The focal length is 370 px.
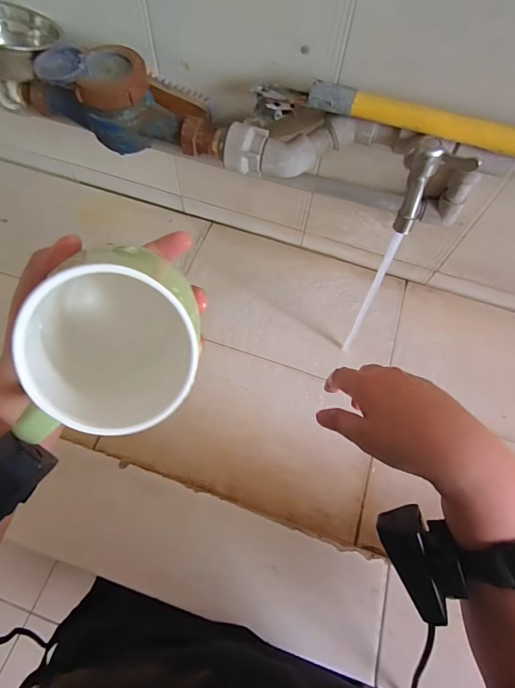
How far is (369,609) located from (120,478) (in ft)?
0.928

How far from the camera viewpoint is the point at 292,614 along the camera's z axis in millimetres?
352

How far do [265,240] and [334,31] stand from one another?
358mm

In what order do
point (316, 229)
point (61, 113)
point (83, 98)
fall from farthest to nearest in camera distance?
point (316, 229)
point (61, 113)
point (83, 98)

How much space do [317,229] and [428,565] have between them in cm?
56.2

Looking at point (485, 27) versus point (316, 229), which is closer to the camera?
point (485, 27)

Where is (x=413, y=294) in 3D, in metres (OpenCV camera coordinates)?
(0.295, -0.093, 0.701)

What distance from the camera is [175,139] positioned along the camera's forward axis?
49.5 cm

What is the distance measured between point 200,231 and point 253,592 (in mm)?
610

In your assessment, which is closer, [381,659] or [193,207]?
[381,659]

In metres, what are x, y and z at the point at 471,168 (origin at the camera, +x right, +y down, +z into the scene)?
(0.211, -0.173, 0.366)

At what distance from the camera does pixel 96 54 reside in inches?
17.97

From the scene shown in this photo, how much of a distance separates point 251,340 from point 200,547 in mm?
344

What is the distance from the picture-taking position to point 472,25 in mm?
405

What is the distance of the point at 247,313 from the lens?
0.660 meters

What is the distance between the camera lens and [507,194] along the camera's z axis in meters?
0.501

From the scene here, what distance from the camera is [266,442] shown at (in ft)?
1.858

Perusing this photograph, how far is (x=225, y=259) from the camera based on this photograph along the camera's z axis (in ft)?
2.326

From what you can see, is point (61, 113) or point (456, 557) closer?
point (456, 557)

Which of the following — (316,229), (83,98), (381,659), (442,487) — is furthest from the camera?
(316,229)

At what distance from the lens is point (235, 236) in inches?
29.07

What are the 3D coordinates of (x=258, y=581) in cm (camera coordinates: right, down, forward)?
(0.1, 23.2, 36.2)

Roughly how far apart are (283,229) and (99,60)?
1.235 feet
